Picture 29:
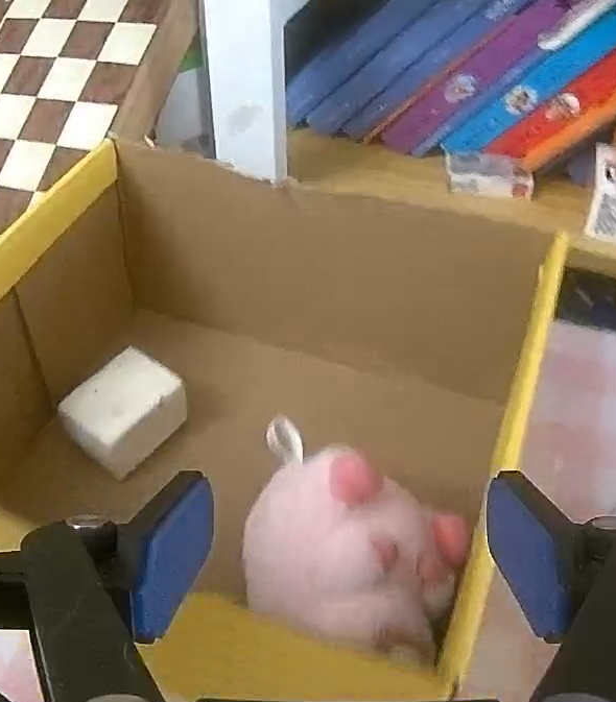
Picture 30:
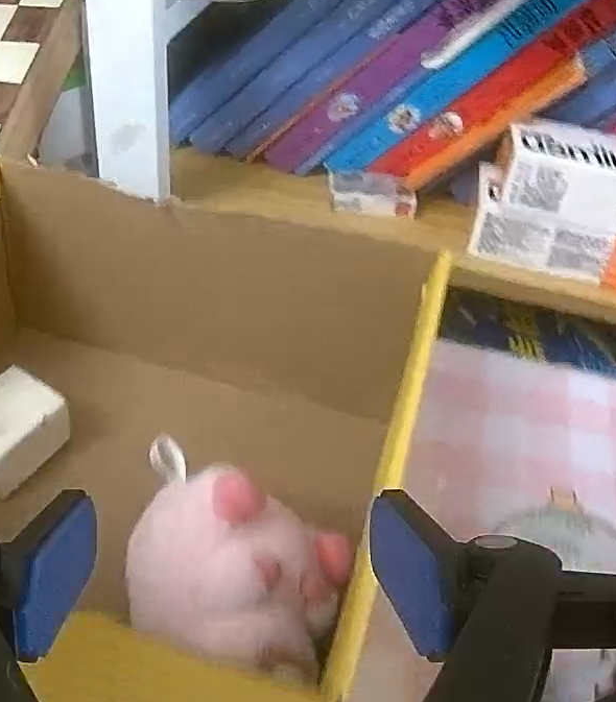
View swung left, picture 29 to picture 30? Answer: No
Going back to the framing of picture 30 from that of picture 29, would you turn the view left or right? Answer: Right
